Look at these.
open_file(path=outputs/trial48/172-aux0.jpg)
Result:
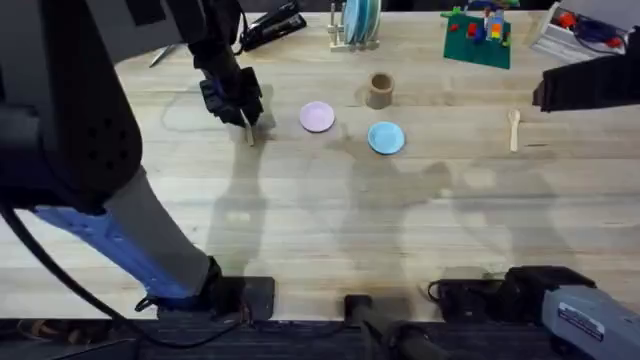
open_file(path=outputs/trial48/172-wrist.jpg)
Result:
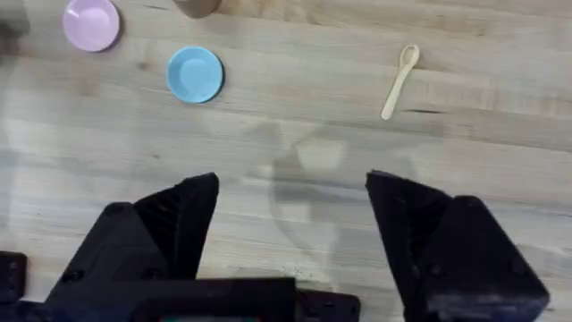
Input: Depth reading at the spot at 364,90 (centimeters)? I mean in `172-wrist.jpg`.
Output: 46 cm
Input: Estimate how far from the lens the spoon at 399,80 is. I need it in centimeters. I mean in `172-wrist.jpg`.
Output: 46 cm
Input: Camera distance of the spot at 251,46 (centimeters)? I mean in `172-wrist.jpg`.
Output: 46 cm
